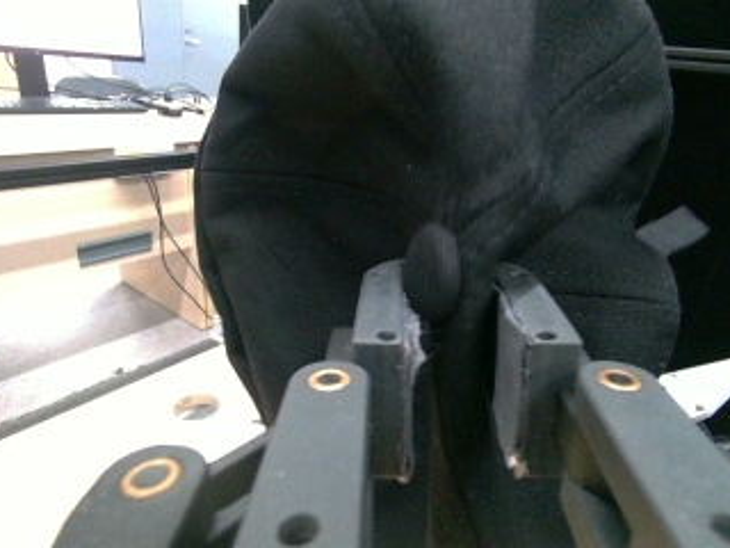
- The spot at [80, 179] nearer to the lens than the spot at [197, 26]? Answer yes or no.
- yes
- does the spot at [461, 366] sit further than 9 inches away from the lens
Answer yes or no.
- no
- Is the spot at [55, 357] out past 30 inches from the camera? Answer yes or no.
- yes
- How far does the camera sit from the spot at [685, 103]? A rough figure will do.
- 37 inches
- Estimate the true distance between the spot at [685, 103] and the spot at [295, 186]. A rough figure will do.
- 42 inches
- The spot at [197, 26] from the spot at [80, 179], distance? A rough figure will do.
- 155 inches
